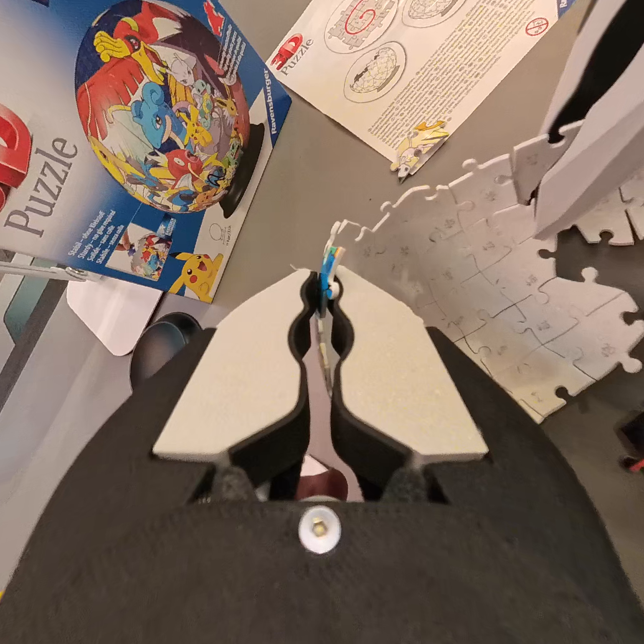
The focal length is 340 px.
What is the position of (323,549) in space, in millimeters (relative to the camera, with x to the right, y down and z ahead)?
(0, 34, 54)

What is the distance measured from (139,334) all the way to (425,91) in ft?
1.029

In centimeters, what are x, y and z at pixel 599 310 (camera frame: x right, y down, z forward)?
(12.3, -0.6, 14.9)

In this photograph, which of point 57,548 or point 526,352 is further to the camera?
point 526,352

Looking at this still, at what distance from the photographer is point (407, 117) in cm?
22.4

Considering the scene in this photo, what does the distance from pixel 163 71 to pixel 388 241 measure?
173 millimetres

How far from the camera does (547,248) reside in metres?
0.152

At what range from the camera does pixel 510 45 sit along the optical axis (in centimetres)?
19.7

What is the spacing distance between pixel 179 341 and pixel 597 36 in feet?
0.959

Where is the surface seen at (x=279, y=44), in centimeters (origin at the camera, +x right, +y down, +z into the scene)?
(-4.0, -26.2, 29.7)

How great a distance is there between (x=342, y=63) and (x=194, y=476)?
31.1 centimetres

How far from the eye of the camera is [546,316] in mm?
157

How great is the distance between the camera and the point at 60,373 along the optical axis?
1.250 ft

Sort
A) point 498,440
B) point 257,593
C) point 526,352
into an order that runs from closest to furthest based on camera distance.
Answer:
point 257,593 → point 498,440 → point 526,352

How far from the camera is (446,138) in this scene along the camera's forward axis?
20.7 cm

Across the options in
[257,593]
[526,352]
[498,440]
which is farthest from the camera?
[526,352]

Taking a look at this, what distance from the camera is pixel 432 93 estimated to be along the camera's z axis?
0.218m

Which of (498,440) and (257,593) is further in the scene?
(498,440)

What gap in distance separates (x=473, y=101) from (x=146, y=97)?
0.661 feet

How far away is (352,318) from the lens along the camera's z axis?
0.097 metres

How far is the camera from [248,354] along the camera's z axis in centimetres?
8.6

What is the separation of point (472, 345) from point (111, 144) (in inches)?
8.94
